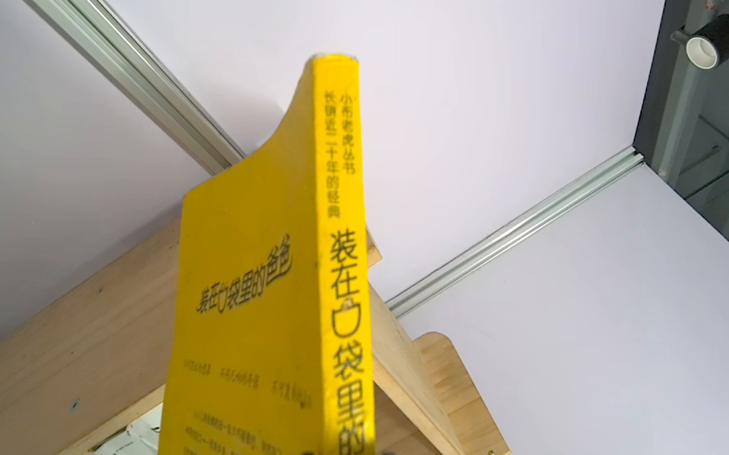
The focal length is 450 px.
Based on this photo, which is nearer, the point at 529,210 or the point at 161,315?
the point at 161,315

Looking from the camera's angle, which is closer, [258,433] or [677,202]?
[258,433]

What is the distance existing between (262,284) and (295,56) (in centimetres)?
36.0

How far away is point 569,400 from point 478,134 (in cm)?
43.0

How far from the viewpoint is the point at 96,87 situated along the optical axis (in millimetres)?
378

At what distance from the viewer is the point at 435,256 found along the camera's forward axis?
84.1 centimetres

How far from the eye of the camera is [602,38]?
605 mm

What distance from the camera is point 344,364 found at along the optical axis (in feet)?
0.276

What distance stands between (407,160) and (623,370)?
473 mm

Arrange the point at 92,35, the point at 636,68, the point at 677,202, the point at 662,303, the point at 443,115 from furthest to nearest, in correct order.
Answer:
the point at 677,202, the point at 662,303, the point at 636,68, the point at 443,115, the point at 92,35

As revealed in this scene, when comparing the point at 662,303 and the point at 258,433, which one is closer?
the point at 258,433

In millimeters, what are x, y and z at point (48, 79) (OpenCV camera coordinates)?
(-258, -113, 360)

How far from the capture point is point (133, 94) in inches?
14.95

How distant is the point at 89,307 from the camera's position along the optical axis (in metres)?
0.450

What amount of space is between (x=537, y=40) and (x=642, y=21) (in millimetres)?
171

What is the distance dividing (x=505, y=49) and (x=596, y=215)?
43.2 cm

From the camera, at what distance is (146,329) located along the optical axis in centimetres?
38.0

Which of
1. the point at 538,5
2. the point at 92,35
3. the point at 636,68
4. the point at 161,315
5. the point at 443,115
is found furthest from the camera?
the point at 636,68

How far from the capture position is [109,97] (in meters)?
0.389

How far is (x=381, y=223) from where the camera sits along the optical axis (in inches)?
27.55

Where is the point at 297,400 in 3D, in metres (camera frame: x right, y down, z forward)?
(-0.014, 0.034, 0.095)

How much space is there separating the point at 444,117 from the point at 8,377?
55.2 cm

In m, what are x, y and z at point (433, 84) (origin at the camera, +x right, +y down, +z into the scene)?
(0.081, -0.159, 0.539)
